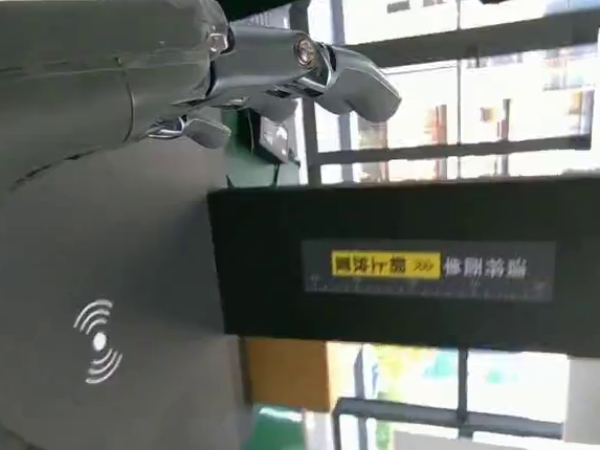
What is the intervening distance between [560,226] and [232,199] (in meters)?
0.272

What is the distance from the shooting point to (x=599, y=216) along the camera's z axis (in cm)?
32.0

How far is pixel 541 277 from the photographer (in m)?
0.342

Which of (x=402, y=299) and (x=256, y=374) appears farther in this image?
(x=256, y=374)

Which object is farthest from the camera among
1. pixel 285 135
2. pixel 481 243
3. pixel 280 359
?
pixel 285 135

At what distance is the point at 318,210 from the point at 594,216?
206mm

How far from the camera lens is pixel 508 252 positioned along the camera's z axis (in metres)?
0.346

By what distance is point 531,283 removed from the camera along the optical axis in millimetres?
345

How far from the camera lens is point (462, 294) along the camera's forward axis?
14.34 inches

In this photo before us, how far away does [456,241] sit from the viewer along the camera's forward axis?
0.358 m

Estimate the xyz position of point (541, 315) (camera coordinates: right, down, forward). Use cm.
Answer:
(18.6, 7.0, 34.7)

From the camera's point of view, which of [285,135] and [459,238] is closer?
[459,238]

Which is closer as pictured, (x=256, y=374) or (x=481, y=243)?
(x=481, y=243)

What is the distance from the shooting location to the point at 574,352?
1.130ft

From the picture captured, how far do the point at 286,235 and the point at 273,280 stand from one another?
47 mm

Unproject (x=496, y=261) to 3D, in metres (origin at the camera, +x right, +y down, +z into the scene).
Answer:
(0.152, 0.028, 0.350)

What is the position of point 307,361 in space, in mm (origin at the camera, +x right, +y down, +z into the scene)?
(8, 159, 517)

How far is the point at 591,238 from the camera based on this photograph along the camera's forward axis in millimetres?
325

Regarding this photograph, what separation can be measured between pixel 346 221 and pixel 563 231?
0.536ft

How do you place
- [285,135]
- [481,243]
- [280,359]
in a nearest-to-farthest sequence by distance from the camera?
[481,243] < [280,359] < [285,135]

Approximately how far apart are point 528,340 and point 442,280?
0.261ft

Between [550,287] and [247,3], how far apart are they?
43.6 cm

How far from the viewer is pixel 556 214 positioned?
1.079ft
